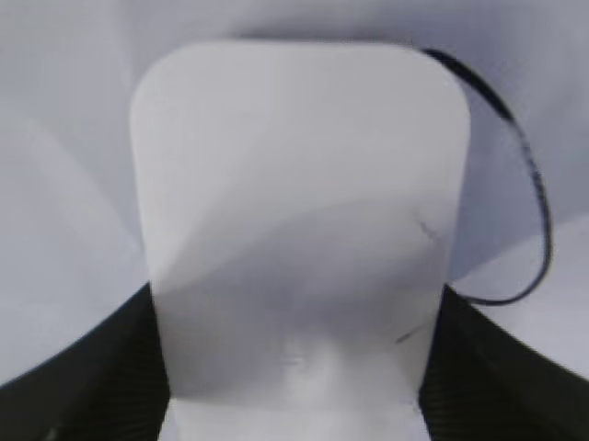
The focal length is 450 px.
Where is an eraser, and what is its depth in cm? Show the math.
Pixel: (294, 184)
Opposite edges: (144, 240), (452, 240)
Apparent size = 452 − 144 = 308 px
Real size ≈ 6.1 cm
Distance from the camera = focal length × real size ÷ apparent size = 450 × 6.1 ÷ 308 = 8.9 cm
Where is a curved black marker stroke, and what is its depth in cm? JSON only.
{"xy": [545, 216], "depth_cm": 11.8}
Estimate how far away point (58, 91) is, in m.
0.11
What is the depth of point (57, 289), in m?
0.14
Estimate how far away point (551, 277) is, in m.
0.13
